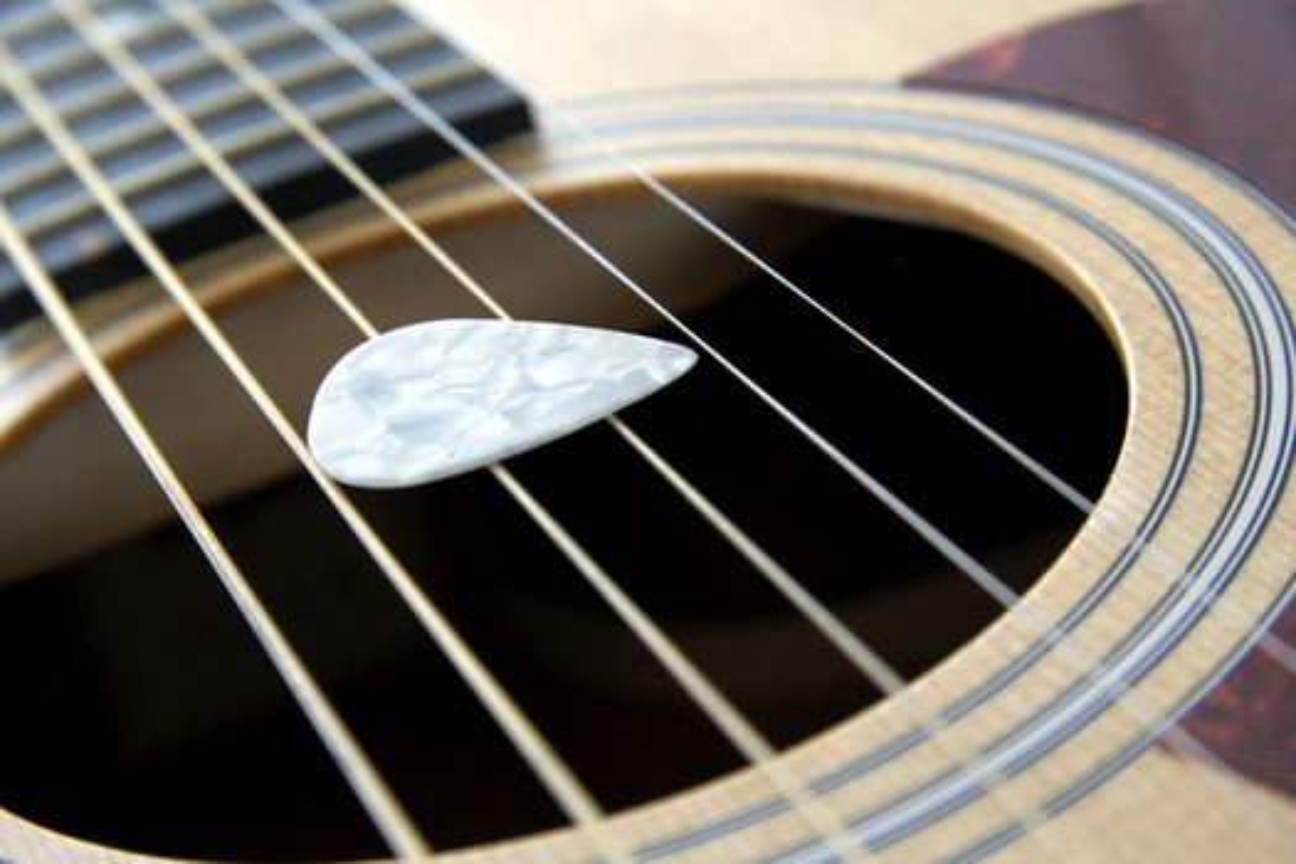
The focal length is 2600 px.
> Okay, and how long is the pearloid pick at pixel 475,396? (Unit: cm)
Estimated 2.9 centimetres.
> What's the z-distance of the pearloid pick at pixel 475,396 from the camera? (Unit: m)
Depth: 0.194 metres.
